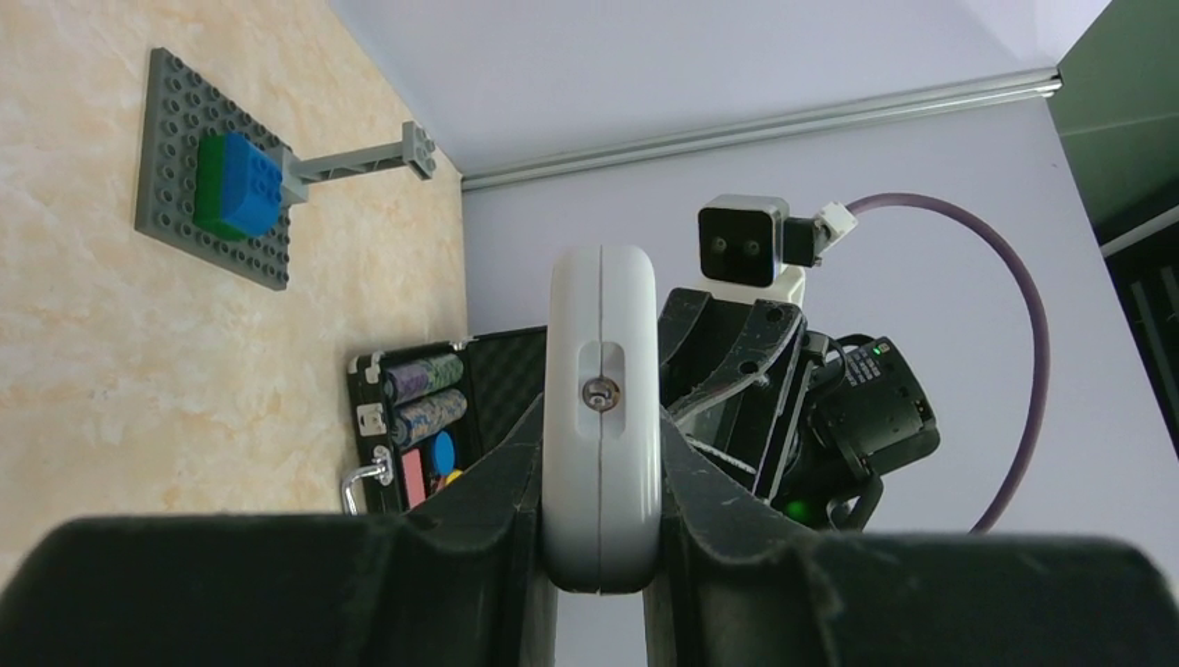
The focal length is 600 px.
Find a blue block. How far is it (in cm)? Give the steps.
Position in the image: (252, 177)
Opposite edges: (248, 235), (253, 146)
Apparent span = √((253 − 248)² + (235 − 146)²) = 89 px
Actual span ≈ 6.0 cm
Distance from the camera = focal length × actual span ÷ apparent span = 600 × 6.0 ÷ 89 = 40.4 cm
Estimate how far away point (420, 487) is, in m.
0.63
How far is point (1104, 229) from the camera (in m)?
2.07
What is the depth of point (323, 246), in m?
0.55
